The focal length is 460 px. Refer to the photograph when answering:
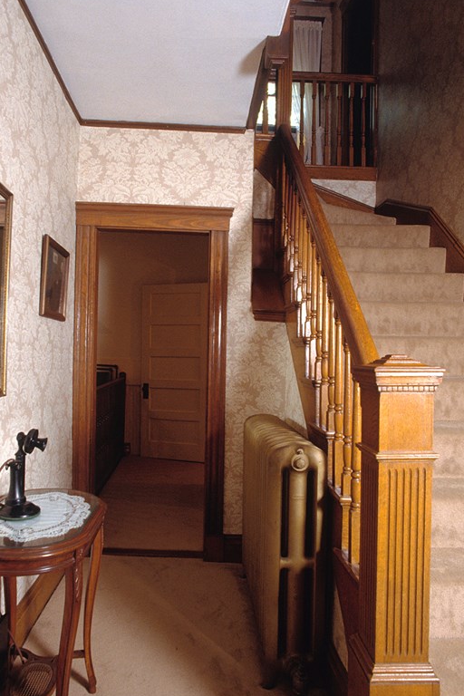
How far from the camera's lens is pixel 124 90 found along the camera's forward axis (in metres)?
2.77

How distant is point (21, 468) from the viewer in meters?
1.62

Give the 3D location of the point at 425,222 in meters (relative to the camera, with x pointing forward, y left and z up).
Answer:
(3.69, -1.49, 0.97)

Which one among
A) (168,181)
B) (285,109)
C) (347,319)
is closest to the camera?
(347,319)

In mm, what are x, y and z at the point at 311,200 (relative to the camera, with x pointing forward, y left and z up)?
(2459, -409, 765)

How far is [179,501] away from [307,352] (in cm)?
247

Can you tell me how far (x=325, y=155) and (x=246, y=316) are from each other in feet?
7.69

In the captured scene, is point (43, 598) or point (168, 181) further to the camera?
point (168, 181)

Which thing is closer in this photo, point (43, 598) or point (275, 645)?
point (275, 645)

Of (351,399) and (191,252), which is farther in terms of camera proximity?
(191,252)

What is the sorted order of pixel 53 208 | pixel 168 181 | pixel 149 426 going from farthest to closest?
1. pixel 149 426
2. pixel 168 181
3. pixel 53 208

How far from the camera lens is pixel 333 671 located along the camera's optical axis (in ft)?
5.91

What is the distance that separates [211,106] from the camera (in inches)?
116

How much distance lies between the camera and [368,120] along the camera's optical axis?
4.96 m

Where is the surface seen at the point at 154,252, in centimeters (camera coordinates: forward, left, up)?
(634, 108, 131)

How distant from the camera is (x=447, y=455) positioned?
2.23 meters

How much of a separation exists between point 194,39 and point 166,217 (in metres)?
1.09

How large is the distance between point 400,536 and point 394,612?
226 millimetres

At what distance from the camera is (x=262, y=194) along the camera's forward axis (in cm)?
379

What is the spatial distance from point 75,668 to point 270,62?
9.88ft

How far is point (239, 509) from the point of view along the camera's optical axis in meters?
3.15

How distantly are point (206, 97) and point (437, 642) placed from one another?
297cm

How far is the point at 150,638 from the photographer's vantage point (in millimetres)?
2155
